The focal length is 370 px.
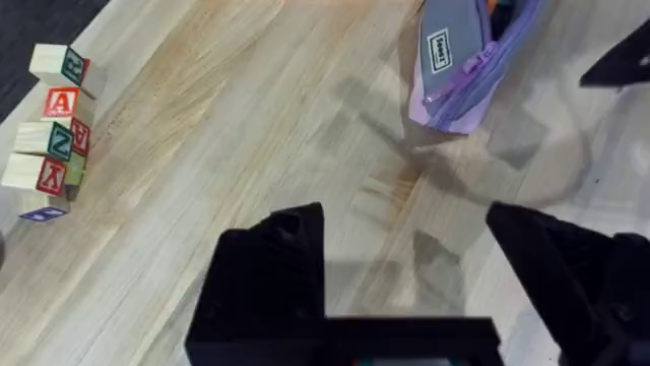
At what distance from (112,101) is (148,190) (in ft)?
0.365

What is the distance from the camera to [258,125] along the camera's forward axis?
1.269 feet

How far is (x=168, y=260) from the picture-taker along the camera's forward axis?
13.82 inches

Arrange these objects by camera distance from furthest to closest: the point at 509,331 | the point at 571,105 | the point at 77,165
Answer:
the point at 571,105 → the point at 77,165 → the point at 509,331

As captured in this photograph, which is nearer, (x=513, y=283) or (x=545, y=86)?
(x=513, y=283)

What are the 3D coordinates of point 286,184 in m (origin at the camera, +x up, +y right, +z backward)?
(0.002, -0.035, -0.370)

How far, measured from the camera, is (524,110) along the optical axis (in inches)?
15.34

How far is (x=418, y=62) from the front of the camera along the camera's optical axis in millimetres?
381

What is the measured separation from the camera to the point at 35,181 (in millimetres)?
311

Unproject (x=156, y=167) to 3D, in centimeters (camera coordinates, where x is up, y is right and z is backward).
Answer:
(2.0, -16.7, -37.5)

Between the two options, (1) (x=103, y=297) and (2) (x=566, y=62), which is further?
(2) (x=566, y=62)

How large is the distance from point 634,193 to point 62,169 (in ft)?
1.798

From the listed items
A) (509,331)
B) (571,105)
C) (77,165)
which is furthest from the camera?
(571,105)

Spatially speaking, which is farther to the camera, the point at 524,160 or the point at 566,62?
the point at 566,62

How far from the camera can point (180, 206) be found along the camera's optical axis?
1.196 ft

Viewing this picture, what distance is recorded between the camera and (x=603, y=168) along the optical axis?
37.3 centimetres

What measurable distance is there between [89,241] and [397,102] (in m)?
0.338

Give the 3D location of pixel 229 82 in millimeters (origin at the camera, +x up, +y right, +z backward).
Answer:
(112, -100, -400)

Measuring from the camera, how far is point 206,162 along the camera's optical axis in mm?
377

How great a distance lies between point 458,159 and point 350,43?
0.173 metres

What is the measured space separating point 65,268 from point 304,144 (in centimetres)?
25.6

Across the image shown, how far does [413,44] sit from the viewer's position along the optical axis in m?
0.411

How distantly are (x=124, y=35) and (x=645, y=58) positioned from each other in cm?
46.6
